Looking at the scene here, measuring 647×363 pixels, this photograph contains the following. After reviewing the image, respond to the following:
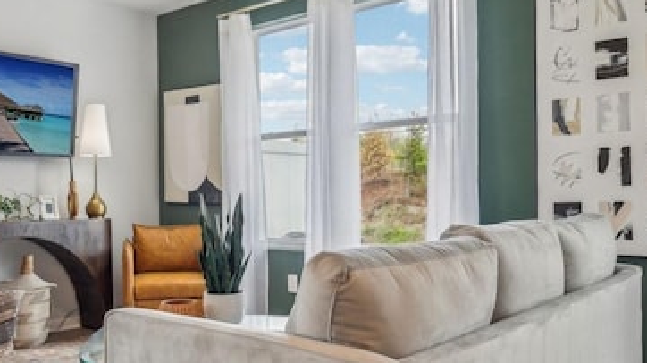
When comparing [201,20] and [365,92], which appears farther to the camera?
[201,20]

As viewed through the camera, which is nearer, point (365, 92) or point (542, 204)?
point (542, 204)

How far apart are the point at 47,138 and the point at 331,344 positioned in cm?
374

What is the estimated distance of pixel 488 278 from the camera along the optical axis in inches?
67.4

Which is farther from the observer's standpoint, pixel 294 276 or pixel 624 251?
pixel 294 276

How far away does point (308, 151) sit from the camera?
4461mm

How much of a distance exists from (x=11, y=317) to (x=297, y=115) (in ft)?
7.76

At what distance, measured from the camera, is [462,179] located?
375cm

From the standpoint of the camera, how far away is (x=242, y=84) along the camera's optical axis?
4.84 m

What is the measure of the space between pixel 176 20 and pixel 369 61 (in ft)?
6.22

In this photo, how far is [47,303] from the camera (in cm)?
413

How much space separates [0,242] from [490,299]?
3395 mm

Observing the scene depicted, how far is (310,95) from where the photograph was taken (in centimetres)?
446

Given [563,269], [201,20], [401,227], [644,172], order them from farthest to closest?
1. [201,20]
2. [401,227]
3. [644,172]
4. [563,269]

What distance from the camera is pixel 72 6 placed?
4784 millimetres

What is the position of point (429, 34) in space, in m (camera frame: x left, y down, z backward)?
(-0.60, -0.84, -3.91)

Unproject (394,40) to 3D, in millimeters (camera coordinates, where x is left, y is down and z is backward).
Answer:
(-432, -892, -4267)

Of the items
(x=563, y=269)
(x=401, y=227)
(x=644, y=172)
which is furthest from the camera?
(x=401, y=227)

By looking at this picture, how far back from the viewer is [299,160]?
4.75m

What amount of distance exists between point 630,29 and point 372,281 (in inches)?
101

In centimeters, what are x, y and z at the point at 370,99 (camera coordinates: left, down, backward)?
(-29, -53, -434)

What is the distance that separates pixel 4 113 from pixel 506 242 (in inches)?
140

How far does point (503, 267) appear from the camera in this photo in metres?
1.85
